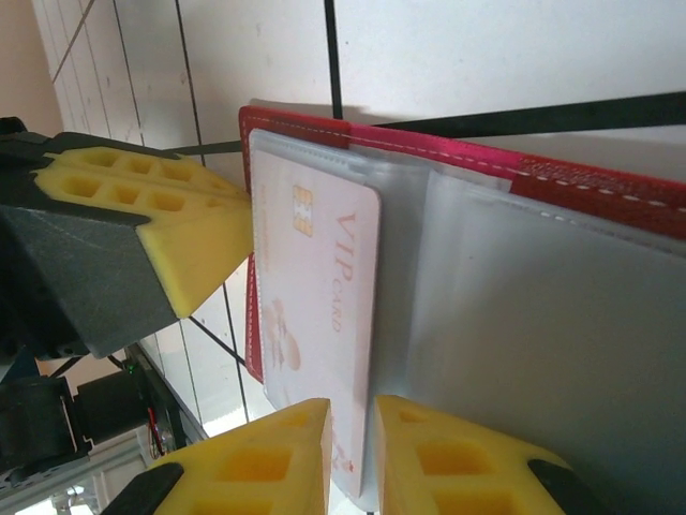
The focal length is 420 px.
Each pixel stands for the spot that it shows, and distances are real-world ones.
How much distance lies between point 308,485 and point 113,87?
31.2 centimetres

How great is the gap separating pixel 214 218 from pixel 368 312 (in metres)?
0.062

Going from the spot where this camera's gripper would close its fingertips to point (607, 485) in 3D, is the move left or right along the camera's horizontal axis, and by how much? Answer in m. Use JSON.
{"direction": "right", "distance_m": 0.040}

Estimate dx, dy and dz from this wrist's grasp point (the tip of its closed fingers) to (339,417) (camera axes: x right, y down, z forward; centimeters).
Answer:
(-0.3, 0.6, 1.7)

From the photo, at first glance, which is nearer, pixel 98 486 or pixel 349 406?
pixel 349 406

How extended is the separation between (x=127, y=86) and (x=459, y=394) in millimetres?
266

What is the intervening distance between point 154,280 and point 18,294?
4.4 centimetres

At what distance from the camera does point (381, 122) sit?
0.093 metres

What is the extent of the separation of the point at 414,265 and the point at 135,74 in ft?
0.738

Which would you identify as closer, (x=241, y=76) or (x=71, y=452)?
(x=241, y=76)

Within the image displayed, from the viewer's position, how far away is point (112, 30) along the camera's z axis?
0.835ft

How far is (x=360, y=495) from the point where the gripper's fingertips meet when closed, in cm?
3.2

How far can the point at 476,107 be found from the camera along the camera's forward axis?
0.073 m

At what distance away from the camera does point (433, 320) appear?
8.6 cm

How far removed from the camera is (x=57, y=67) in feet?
1.555

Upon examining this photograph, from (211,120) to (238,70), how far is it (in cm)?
3.3

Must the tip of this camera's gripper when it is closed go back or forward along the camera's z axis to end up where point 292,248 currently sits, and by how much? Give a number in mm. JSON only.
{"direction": "forward", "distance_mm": 18}

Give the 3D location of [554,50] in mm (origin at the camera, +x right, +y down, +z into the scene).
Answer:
(31, -31, 61)

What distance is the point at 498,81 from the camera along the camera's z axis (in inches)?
2.71

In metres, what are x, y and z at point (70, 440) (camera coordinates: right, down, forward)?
(-0.246, 0.161, 0.379)

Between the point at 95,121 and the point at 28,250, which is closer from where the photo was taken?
the point at 28,250

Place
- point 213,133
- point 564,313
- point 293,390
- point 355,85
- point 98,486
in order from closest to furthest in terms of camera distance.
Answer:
point 564,313, point 355,85, point 293,390, point 213,133, point 98,486

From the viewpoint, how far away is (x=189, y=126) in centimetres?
18.7

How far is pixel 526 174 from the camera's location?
0.065 metres

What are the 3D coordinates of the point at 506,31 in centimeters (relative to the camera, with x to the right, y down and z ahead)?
(2.6, -3.6, 6.6)

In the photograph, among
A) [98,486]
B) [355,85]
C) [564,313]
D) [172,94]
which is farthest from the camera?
[98,486]

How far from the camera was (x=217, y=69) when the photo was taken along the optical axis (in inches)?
5.98
